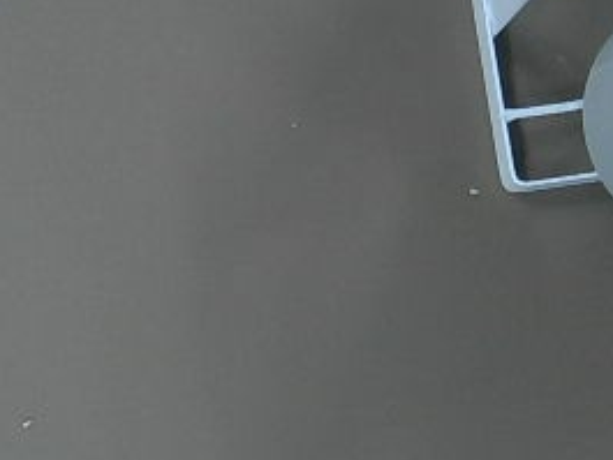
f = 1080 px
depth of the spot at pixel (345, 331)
~392 mm
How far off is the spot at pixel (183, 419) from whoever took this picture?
~382 mm
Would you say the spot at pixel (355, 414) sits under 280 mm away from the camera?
nope
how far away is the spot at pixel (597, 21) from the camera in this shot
~416 mm
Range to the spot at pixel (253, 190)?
~396 mm
